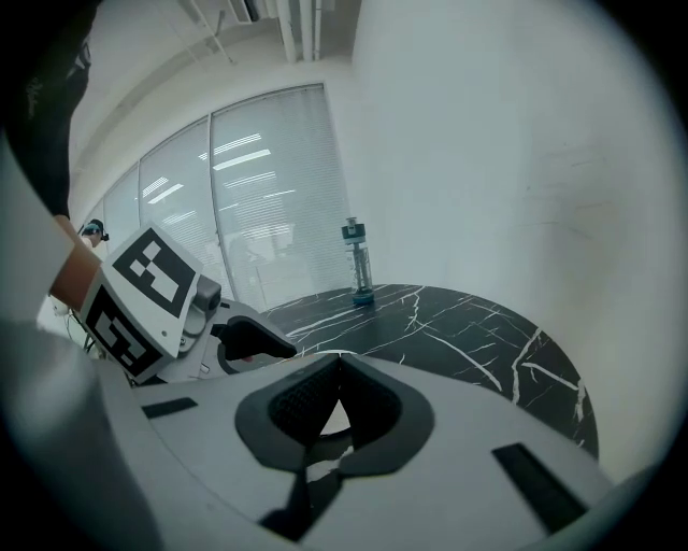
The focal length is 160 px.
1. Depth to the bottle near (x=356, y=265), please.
47.8 cm
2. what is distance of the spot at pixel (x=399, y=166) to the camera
79.6 cm
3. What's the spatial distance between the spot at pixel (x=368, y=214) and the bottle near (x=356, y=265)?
86.3 cm
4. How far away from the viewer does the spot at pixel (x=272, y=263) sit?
121.9 cm
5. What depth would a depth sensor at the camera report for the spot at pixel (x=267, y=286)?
124.7 cm
